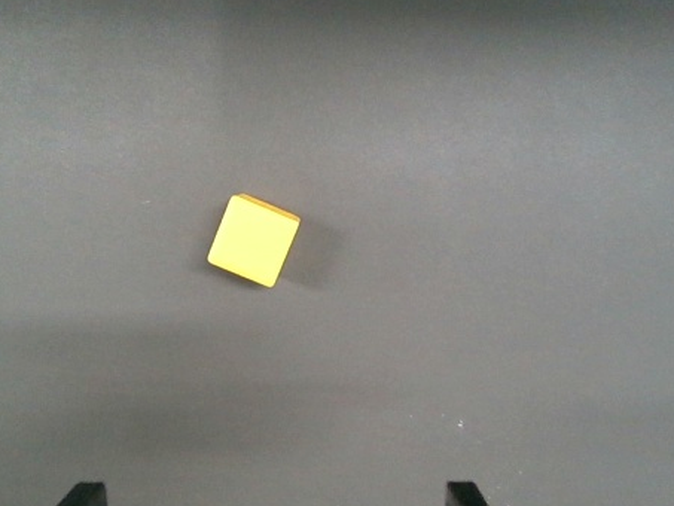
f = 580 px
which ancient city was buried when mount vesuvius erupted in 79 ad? pompeii (herculaneum was buried too)
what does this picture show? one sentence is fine a single yellow block sits on a plain grey surface, with two dark gripper tips just poking in at the bottom edge.
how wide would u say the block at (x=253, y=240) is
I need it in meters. ~0.05 m
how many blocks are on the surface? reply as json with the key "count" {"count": 1}
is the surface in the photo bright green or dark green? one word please grey
